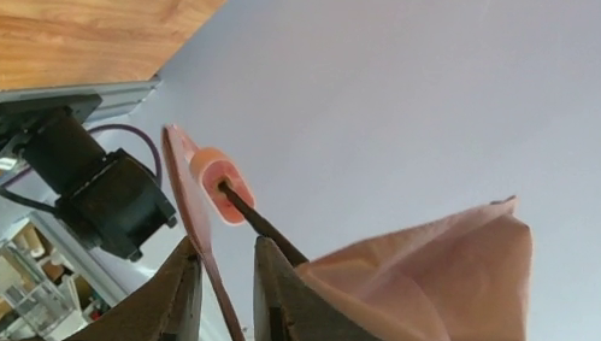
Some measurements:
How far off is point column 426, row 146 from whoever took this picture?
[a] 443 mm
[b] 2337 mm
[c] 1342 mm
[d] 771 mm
[d]

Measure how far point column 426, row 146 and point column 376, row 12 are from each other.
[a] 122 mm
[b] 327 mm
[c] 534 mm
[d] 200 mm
[d]

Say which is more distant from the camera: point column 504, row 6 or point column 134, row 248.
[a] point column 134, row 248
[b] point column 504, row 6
[b]

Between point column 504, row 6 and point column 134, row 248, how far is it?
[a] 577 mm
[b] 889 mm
[a]

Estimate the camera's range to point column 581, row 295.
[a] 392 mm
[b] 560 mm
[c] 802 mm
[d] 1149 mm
[c]

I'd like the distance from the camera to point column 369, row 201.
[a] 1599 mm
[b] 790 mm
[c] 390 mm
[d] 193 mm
[b]

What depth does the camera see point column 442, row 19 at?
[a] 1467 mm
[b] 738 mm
[b]

